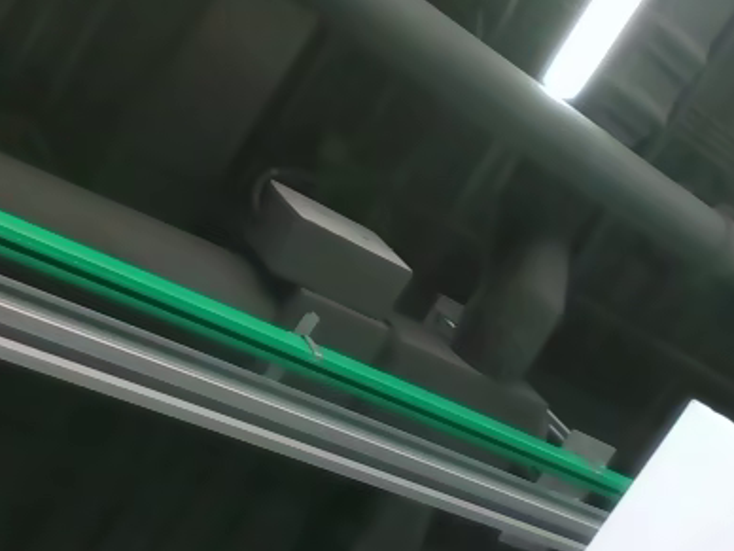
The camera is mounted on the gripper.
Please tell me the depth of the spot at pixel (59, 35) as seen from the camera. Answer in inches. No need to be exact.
approximately 108 in
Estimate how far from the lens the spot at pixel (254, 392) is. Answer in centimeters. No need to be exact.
approximately 237 cm
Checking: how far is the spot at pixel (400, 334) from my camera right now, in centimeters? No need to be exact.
approximately 277 cm
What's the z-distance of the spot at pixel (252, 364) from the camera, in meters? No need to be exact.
approximately 2.42 m
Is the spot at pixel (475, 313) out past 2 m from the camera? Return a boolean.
true
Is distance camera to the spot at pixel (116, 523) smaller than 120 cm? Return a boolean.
false
